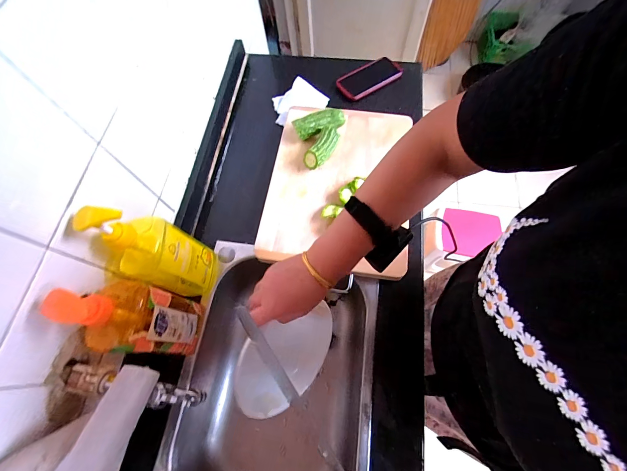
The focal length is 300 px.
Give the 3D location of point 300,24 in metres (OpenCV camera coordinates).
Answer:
(-0.089, -1.487, 2.083)

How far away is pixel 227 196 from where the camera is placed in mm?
718

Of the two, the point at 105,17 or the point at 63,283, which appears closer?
the point at 63,283

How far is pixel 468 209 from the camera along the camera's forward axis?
3.958ft

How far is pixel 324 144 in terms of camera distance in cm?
63.3

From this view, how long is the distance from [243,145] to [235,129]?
0.053 metres

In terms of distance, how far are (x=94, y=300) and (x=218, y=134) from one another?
20.02 inches

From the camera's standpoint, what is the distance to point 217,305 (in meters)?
0.703

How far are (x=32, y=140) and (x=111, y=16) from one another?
252 millimetres

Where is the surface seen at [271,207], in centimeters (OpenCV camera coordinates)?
(-8.6, -5.8, 62.1)

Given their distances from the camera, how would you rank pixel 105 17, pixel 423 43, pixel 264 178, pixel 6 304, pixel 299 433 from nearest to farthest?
pixel 6 304 → pixel 105 17 → pixel 299 433 → pixel 264 178 → pixel 423 43

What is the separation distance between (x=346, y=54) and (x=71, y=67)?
207.0 centimetres

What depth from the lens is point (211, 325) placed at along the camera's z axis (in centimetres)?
69.4

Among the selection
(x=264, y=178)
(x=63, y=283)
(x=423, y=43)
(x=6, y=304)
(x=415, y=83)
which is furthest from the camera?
(x=423, y=43)

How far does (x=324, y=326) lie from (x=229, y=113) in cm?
60.3

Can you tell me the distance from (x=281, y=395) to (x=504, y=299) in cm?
39.7

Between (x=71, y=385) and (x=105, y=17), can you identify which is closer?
(x=71, y=385)

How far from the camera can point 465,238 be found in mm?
1227

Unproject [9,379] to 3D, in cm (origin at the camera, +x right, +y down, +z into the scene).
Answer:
(-33.8, 16.0, 34.1)

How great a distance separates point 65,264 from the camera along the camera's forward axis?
0.394 metres

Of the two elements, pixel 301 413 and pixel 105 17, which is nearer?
pixel 105 17

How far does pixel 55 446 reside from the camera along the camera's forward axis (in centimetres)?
33.1

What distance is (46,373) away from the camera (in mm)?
378
